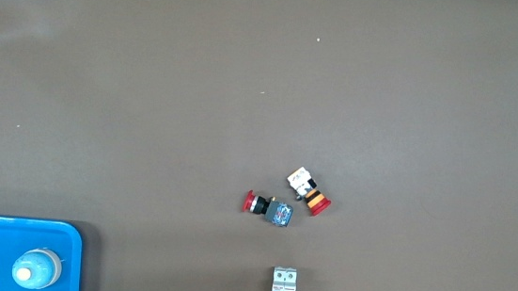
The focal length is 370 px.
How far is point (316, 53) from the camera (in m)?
0.60
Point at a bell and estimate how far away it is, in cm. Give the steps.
Position in the image: (35, 268)
Edge pixels: (37, 249), (37, 289)
Size in pixels = 289 - 249 = 40 px
Real size ≈ 6.4 cm
Depth = focal length * real size / size in pixels = 370 * 6.4 / 40 = 59.2 cm
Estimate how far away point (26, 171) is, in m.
0.60
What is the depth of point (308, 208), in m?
0.61
